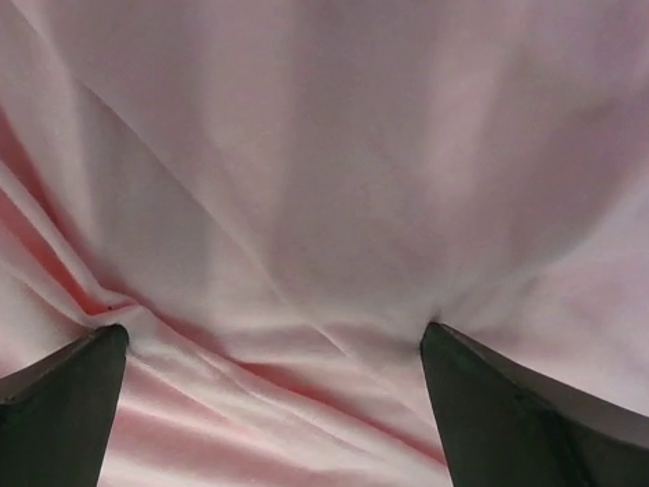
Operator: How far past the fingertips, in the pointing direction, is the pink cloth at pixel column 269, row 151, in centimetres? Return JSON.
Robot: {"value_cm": 1.2}
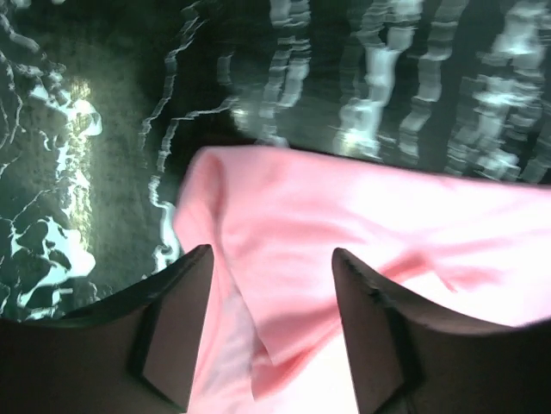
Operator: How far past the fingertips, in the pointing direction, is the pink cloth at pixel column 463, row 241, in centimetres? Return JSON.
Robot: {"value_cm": 7.6}
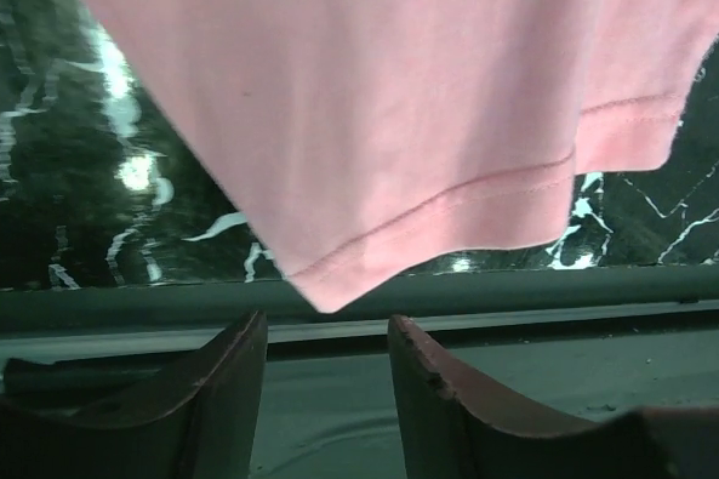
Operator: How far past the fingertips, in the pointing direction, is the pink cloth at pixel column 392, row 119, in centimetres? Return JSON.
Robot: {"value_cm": 4.8}
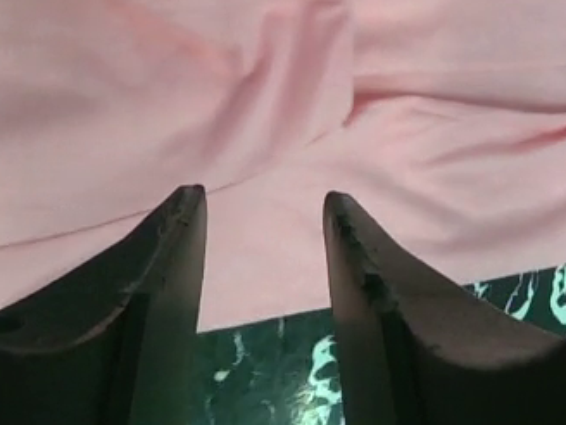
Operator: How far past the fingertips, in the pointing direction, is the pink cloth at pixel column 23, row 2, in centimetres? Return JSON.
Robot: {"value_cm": 10.2}
